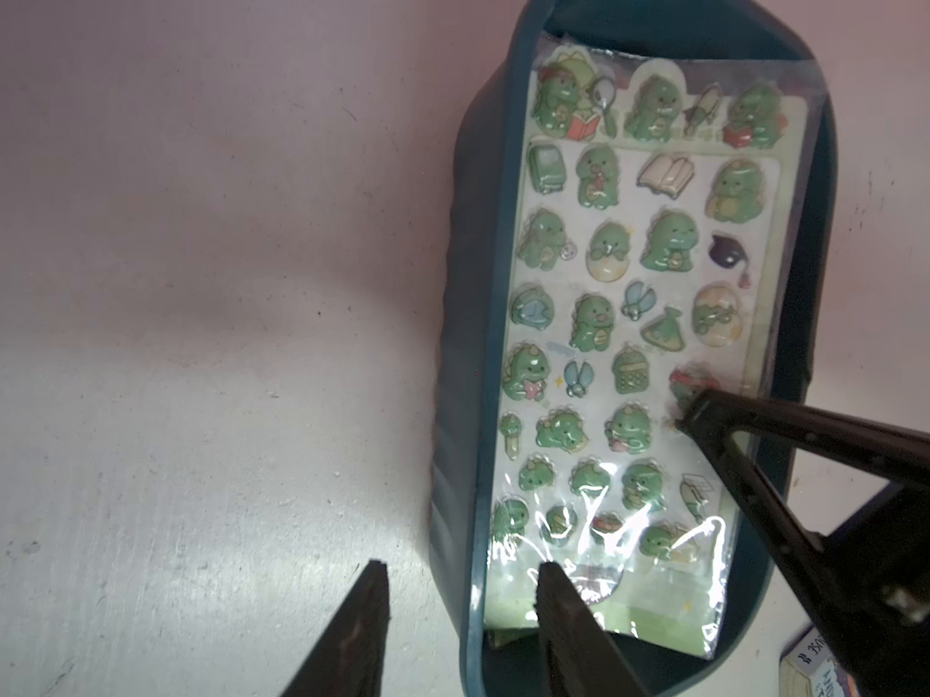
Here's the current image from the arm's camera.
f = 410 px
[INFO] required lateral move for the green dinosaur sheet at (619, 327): right
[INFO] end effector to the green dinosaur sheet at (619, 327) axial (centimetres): 8
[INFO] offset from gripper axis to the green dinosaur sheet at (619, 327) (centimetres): right 6, up 3
